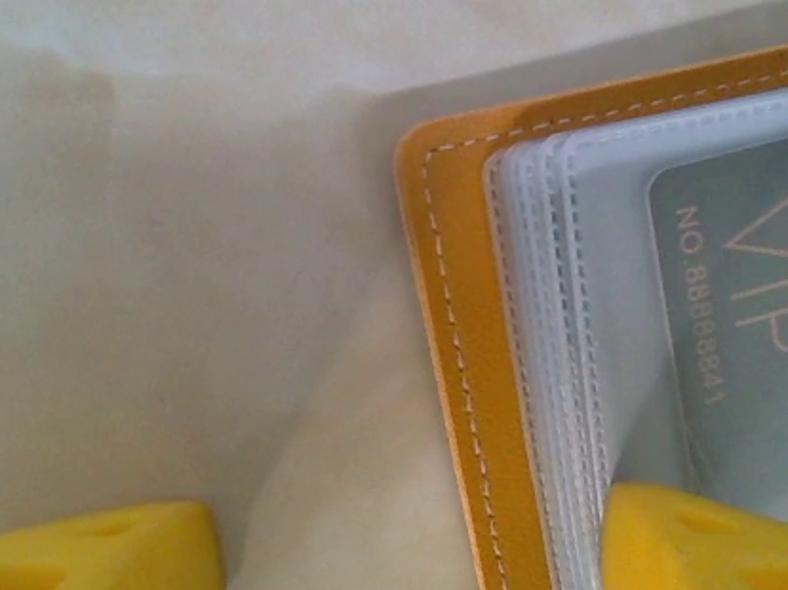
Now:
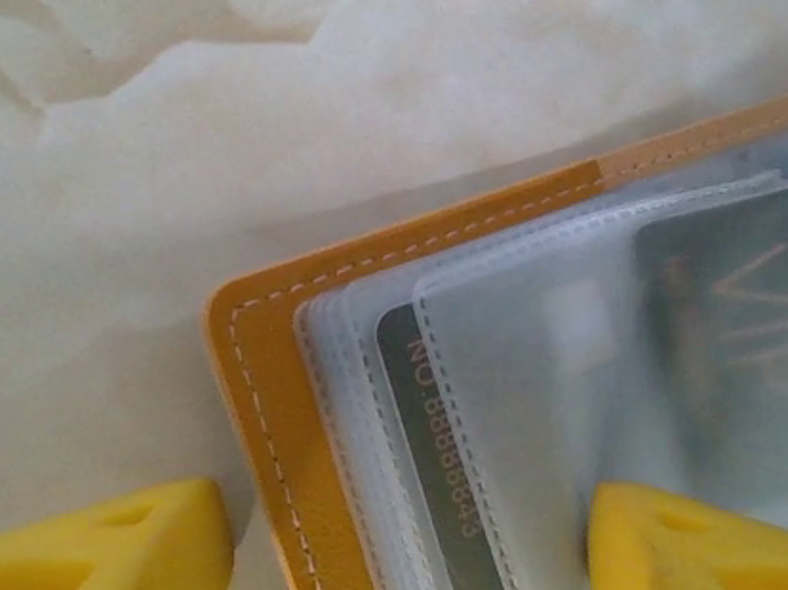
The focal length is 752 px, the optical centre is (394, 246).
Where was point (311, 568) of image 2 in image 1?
moved
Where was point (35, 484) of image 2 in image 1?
[251, 232]
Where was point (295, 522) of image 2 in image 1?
moved
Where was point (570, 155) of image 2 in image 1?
out of view
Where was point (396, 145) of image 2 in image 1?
out of view
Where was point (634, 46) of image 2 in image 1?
out of view
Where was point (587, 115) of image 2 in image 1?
out of view
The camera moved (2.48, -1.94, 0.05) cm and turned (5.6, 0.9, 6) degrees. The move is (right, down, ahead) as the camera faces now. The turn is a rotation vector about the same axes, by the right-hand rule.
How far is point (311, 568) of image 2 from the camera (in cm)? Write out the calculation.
Same point in image 1: it moved, so can't triangulate
Depth ~ 8.7 cm
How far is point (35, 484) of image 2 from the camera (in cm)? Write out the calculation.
Same point in image 1: (251, 232)
Lens distortion: small
Without the rotation = (251, 232) rotated by (-5.6, -0.9, -6) degrees = (241, 321)
Disparity in x = 241 - 35 = 206 px
Pixels from centre = 241 - 394 = -153 px
Depth = (focal length * move right - pixels from centre * move ahead) / disparity = (752 * 2.48 - (-153) * 0.05) / 206 = (1864.96 - (-7.65)) / 206 = 1872.61 / 206 = 9.1 cm
